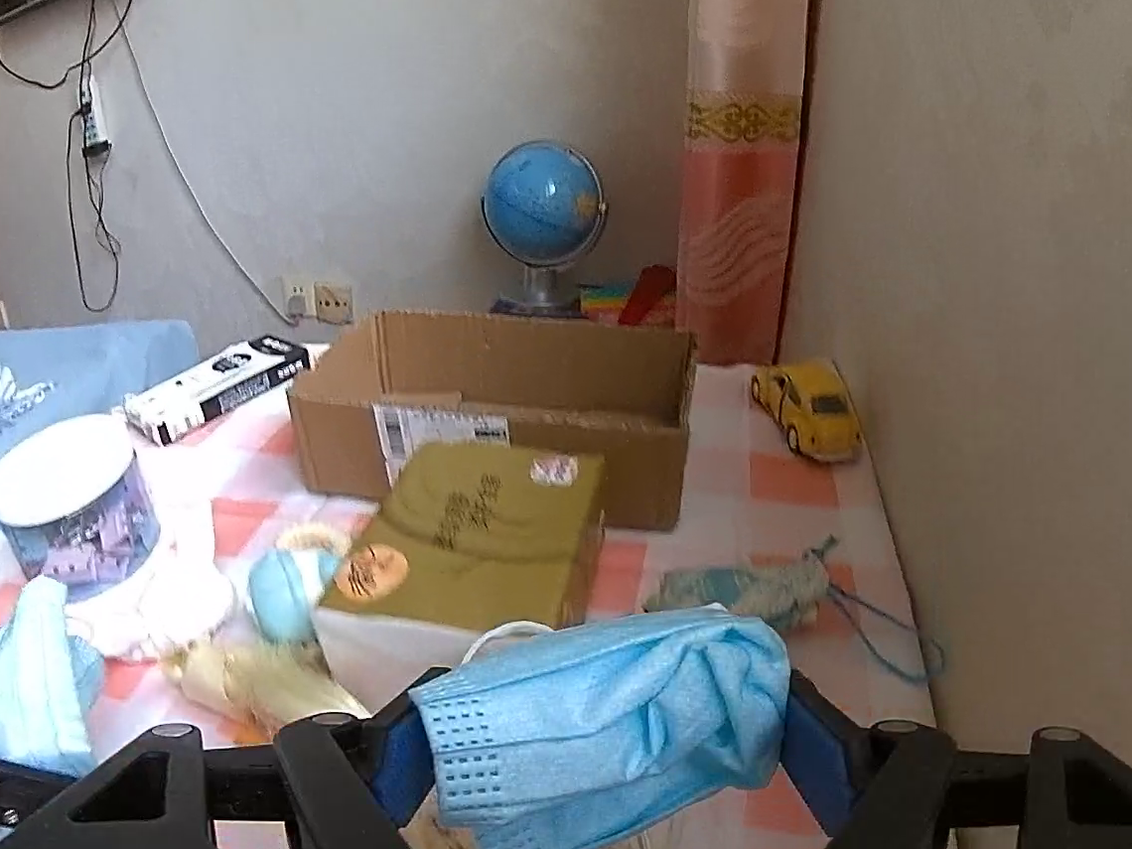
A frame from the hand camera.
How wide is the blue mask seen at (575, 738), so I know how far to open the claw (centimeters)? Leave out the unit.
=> 3.7
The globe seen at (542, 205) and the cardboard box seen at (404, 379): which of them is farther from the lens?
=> globe
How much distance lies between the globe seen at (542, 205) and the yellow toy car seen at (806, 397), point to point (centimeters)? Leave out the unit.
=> 79.7
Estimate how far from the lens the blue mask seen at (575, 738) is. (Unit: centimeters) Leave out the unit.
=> 11.5
